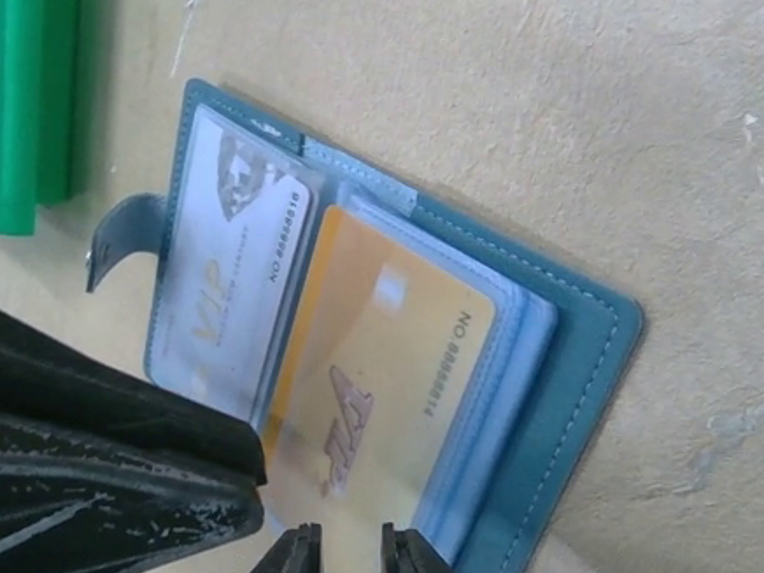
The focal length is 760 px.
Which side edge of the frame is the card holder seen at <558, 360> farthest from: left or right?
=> Left
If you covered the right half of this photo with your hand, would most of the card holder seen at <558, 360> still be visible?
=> No
